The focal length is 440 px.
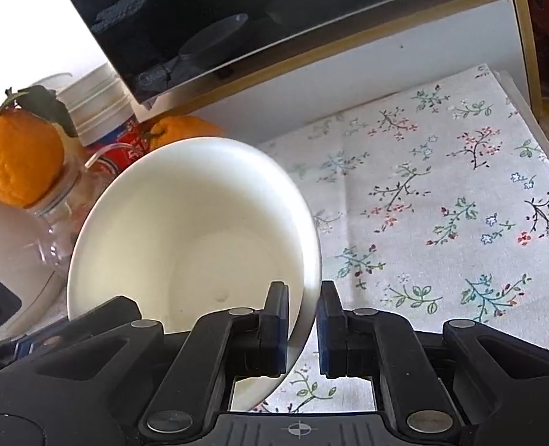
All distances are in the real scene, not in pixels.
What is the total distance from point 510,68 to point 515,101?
0.109m

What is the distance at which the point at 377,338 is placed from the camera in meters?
0.089

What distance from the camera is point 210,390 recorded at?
0.224 feet

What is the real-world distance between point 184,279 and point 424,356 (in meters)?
0.128

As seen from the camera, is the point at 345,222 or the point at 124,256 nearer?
the point at 124,256

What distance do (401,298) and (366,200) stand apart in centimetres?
11.5

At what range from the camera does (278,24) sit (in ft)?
1.390

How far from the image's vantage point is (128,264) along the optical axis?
0.182 m

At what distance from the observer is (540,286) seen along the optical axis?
265 millimetres

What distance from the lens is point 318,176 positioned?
0.456m

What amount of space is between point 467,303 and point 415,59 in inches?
12.53

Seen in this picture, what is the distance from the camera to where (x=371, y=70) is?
49.8cm

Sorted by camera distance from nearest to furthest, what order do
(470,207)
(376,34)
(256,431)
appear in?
1. (256,431)
2. (470,207)
3. (376,34)

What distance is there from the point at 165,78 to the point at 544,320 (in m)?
0.439

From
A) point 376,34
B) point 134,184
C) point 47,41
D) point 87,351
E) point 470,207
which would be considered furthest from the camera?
point 47,41

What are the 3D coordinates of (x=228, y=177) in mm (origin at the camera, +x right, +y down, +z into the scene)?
(-18, -17, 167)

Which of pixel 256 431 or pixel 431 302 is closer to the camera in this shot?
pixel 256 431

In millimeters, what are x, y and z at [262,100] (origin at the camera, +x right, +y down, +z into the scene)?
(-16, -153, 540)

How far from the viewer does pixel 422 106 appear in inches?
18.08

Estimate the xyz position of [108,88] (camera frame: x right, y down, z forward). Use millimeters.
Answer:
(-206, -161, 502)

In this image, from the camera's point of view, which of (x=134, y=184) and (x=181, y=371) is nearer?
(x=181, y=371)

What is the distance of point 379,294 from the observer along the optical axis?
0.330 meters

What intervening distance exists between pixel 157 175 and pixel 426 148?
31.4cm
